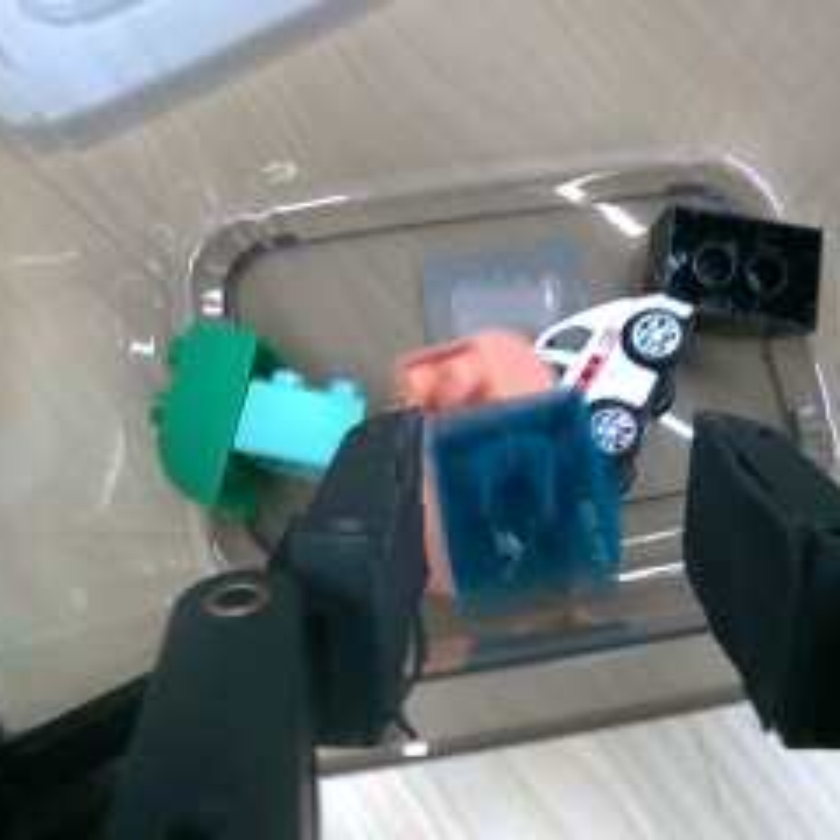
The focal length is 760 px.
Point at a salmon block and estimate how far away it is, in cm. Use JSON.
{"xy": [453, 376], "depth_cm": 18.5}
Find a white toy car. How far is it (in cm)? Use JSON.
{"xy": [614, 358], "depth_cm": 19.5}
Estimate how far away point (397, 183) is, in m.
0.25
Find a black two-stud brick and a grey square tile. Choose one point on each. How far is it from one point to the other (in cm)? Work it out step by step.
Black two-stud brick: pixel (740, 267), depth ≈ 22.1 cm
Grey square tile: pixel (505, 292), depth ≈ 24.2 cm
Difference across the image ≈ 6.8 cm
Depth difference = 24.2 - 22.1 = 2.1 cm
Distance = sqrt(difference across the image^2 + depth difference^2) = sqrt(6.8^2 + 2.1^2) = 7.1 cm
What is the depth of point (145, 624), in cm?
21.8
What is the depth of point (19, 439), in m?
0.23
